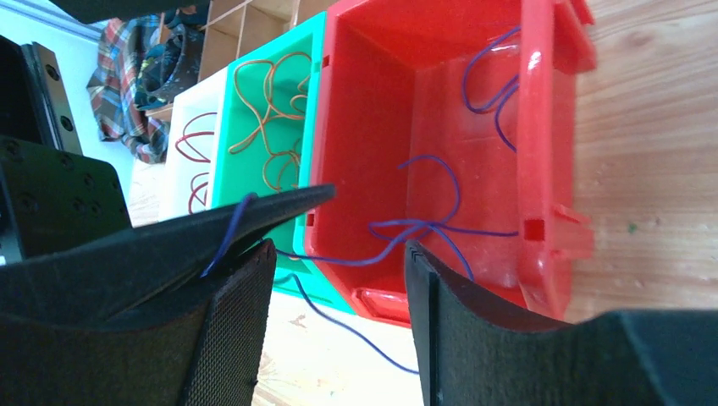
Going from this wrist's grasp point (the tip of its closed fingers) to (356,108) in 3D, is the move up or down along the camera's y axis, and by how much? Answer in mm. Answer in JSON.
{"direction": "up", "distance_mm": 74}

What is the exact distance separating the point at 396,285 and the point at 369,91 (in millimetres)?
117

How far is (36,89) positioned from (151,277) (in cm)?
9.5

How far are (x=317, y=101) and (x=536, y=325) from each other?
171 millimetres

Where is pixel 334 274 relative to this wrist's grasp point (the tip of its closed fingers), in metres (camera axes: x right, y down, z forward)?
(-0.006, 0.021, 0.053)

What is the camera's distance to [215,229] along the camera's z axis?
0.100 meters

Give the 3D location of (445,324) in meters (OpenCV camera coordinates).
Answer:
(0.021, 0.028, 0.083)

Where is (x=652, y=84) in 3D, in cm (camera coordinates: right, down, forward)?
(13.4, -5.3, 16.3)

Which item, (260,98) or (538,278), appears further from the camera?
(260,98)

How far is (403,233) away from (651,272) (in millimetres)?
126

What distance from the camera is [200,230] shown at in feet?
0.317

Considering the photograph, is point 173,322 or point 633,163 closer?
point 173,322

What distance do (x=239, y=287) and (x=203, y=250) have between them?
14mm

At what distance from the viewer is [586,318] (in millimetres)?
170

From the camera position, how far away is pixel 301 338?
31.1 cm

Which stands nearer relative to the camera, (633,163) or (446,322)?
(446,322)

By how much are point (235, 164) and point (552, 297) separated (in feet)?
0.794

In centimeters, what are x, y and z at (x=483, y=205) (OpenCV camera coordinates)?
(7.4, 0.2, 21.0)

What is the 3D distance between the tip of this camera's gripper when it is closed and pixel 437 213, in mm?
100

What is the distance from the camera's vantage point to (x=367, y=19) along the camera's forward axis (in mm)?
202

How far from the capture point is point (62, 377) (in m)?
0.044

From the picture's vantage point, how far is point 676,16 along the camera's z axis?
160 mm

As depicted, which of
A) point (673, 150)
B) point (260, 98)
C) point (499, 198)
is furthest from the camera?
point (260, 98)

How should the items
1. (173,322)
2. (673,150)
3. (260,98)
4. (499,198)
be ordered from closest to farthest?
1. (173,322)
2. (673,150)
3. (499,198)
4. (260,98)

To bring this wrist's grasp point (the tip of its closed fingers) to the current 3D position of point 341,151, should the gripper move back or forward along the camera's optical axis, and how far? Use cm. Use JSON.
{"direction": "forward", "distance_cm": 5.6}

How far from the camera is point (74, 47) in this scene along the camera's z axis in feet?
2.399

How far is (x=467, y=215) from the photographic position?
8.52 inches
